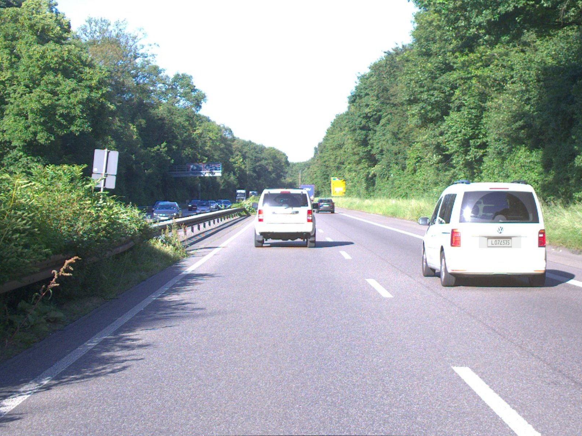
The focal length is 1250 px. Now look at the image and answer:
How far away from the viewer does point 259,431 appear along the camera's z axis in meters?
7.96

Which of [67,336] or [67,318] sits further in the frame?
[67,318]

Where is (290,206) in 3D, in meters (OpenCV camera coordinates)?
(-0.01, -0.34, 35.79)

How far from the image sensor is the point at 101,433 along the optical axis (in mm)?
7901

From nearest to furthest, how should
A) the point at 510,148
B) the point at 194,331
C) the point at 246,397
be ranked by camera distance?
the point at 246,397
the point at 194,331
the point at 510,148

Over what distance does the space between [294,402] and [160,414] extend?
1.05 meters

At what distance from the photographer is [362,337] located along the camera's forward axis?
1328cm

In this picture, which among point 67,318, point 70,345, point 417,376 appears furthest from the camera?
point 67,318

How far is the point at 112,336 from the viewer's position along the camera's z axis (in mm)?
13250

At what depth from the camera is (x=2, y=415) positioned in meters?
8.45

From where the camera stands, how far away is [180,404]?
9.02 metres

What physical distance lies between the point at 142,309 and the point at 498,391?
24.6ft

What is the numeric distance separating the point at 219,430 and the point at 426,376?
9.35ft

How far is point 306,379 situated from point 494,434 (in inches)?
98.7

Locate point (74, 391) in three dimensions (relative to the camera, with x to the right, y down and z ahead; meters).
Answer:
(-1.65, 1.32, 9.52)

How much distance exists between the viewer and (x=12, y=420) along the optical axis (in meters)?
8.33

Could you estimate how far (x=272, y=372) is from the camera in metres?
10.6

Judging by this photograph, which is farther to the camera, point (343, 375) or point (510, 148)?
point (510, 148)

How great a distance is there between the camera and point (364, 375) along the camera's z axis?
34.4 feet

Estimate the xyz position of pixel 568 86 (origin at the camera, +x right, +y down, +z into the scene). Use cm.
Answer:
(1149, -543, 5149)

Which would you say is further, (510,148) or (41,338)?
(510,148)

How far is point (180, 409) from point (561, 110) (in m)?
45.2

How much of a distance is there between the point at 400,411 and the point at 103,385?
2.45 m
